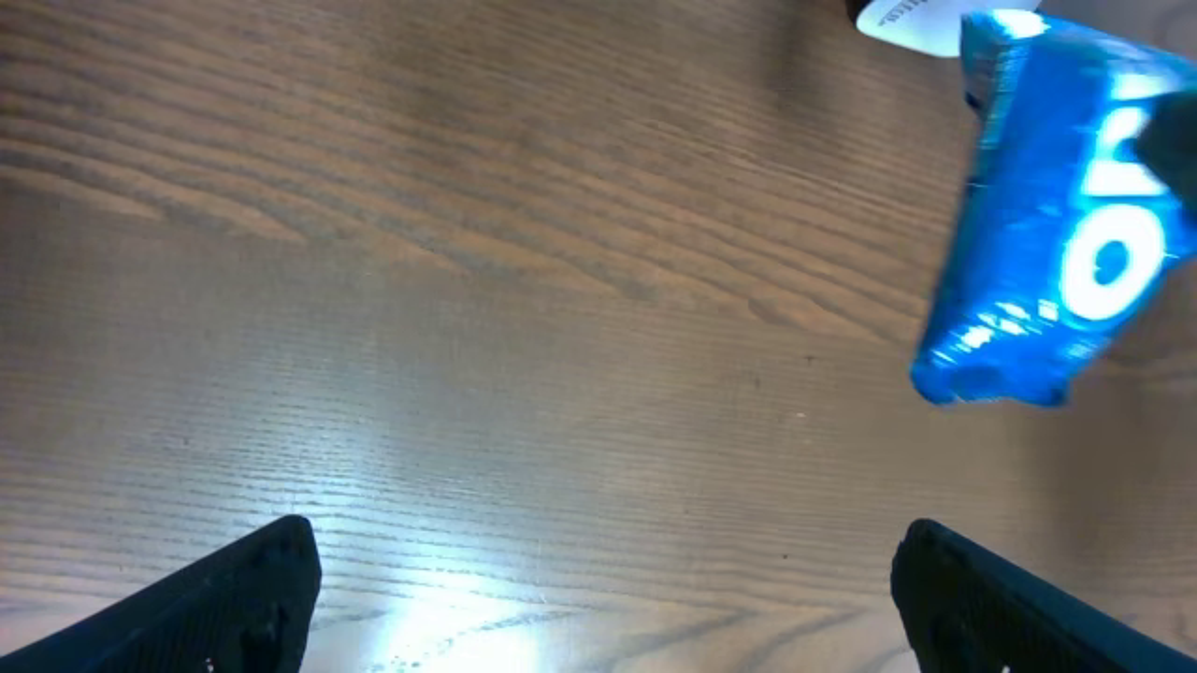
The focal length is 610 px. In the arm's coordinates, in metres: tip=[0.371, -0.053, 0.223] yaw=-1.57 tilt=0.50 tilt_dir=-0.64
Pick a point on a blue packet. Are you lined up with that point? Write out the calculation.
Blue packet: at (1074, 227)
Spot straight below the gripper: (463, 376)
Gap right in the picture ≈ 0.137 m
Gap up in the picture ≈ 0.060 m
Picture right, in the arm's axes = (cos(yaw), sin(yaw)) = (cos(-1.57), sin(-1.57)) = (0.001, -1.000)
Picture up, in the arm's axes = (-sin(yaw), cos(yaw)) = (1.000, 0.001)
Move = gap right × picture right + gap up × picture up = 0.137 × (0.001, -1.000) + 0.060 × (1.000, 0.001) = (0.060, -0.137) m
Target = tip + move = (0.371, -0.053) + (0.060, -0.137) = (0.431, -0.190) m
Length of the move = √(0.060² + (-0.137)²) = 0.150 m
Lined up (within 0.02 m)? 0.150 ≥ 0.02, so no
